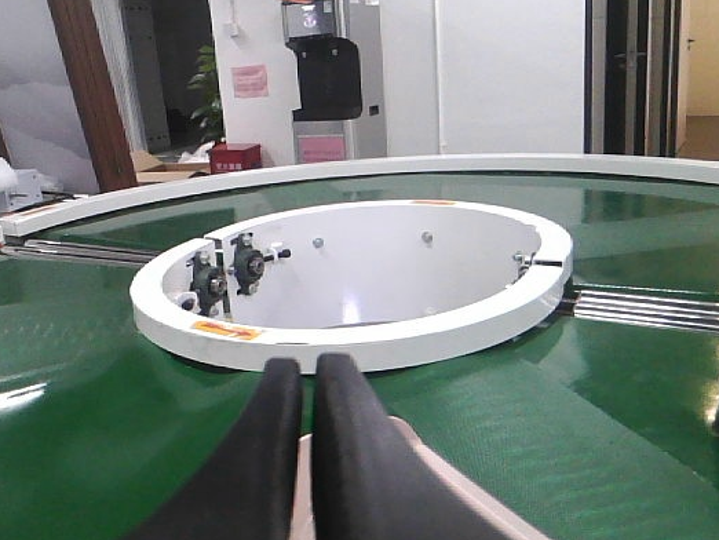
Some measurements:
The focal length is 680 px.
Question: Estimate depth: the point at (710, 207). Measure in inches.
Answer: 47.9 in

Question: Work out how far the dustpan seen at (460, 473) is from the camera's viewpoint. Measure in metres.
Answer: 0.521 m

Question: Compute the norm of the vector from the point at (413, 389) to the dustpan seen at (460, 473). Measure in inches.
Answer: 5.1 in

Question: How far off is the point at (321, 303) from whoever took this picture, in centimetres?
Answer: 121.9 cm

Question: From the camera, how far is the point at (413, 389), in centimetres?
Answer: 64.1 cm

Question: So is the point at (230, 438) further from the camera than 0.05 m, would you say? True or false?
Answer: true

